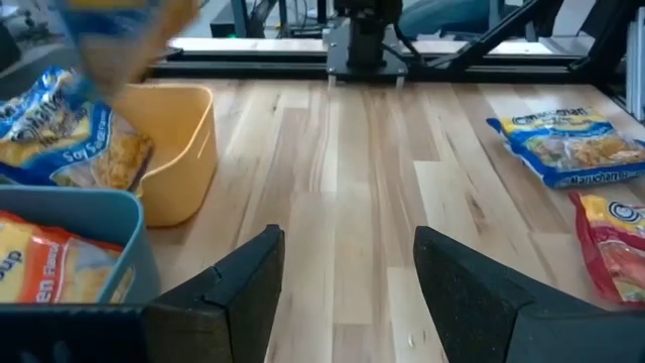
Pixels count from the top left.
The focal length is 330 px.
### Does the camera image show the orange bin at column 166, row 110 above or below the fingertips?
Above.

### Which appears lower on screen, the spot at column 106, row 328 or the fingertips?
The spot at column 106, row 328.

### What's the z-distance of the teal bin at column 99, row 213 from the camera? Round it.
24 cm.

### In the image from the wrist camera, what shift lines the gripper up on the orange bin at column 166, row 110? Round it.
Left by 18 cm and up by 1 cm.

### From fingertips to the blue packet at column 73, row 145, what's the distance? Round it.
31 cm.

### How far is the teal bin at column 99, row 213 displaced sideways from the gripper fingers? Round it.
Left by 18 cm.

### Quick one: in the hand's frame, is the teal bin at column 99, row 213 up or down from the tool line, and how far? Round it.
Down by 5 cm.

